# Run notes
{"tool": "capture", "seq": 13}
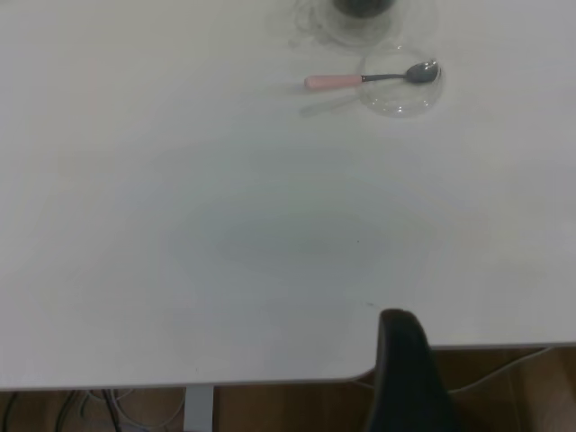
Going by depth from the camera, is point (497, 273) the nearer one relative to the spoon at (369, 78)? yes
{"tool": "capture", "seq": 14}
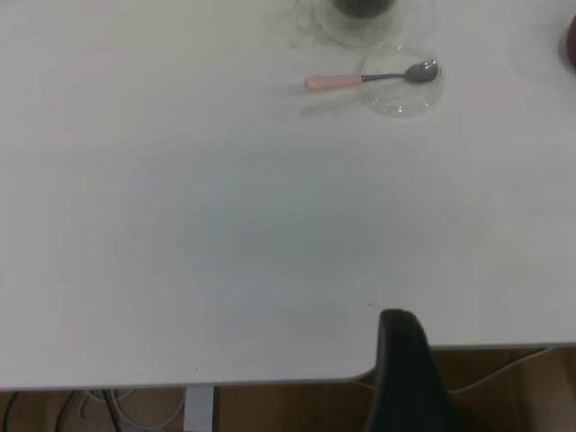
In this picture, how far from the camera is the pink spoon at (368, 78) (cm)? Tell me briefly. Roughly 56.8 cm from the viewpoint.
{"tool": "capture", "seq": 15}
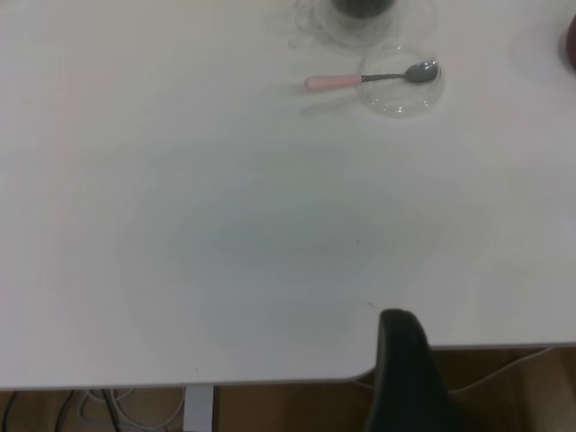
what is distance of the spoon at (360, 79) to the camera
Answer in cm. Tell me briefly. 56.6 cm from the camera.
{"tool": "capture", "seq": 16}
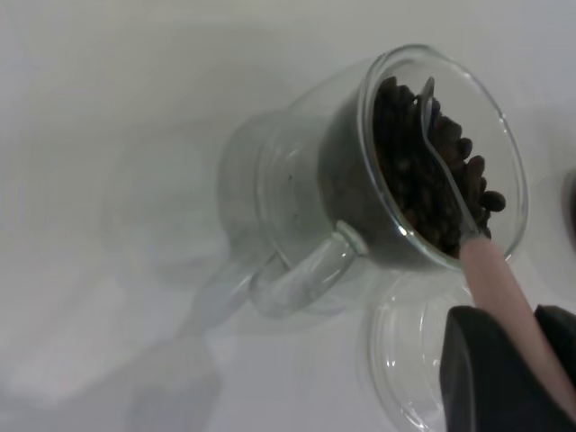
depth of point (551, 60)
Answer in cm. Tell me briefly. Point (551, 60) sits about 44.7 cm away.
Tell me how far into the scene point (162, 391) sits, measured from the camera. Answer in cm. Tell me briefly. Somewhere near 20.5 cm.
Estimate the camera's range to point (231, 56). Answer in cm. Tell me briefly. It's roughly 26.7 cm from the lens.
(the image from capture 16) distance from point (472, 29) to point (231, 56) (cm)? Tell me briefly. It comes to 20.9 cm.
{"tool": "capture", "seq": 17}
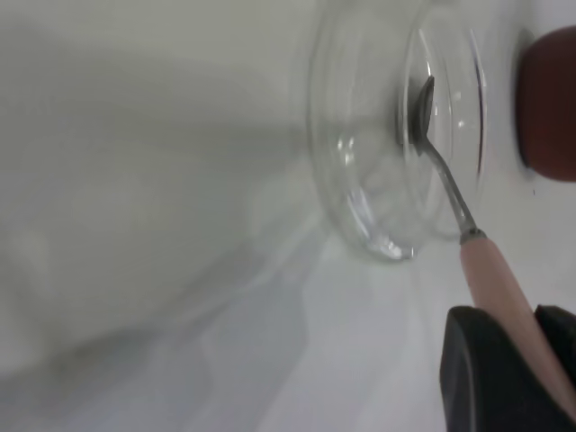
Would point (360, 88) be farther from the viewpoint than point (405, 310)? no
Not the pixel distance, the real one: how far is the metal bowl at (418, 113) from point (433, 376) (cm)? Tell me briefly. They're about 11.8 cm apart.
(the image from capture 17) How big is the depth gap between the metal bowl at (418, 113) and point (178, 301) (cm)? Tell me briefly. 8.4 cm.
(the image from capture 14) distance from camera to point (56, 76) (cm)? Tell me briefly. Estimated at 58.6 cm.
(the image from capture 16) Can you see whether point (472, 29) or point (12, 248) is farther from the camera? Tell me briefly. Point (472, 29) is farther.
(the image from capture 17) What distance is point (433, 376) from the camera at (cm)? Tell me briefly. Its depth is about 24.9 cm.
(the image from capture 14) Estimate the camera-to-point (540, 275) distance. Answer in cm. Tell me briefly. It's roughly 48.0 cm from the lens.
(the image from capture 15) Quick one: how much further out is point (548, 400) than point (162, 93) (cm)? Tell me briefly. I'd say 65.0 cm.
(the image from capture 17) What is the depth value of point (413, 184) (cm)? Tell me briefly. Approximately 22.0 cm.
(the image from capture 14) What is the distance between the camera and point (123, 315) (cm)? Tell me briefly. Its depth is about 47.9 cm.
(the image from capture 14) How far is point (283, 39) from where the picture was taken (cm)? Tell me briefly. Around 59.6 cm.
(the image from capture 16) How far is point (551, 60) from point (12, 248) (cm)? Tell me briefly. My estimate is 42.1 cm.
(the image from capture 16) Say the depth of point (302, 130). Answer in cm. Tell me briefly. 27.4 cm.
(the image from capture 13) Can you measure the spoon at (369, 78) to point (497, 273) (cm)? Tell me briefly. Looks like 23.2 cm.
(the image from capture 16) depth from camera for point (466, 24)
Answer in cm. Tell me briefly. Approximately 39.1 cm.
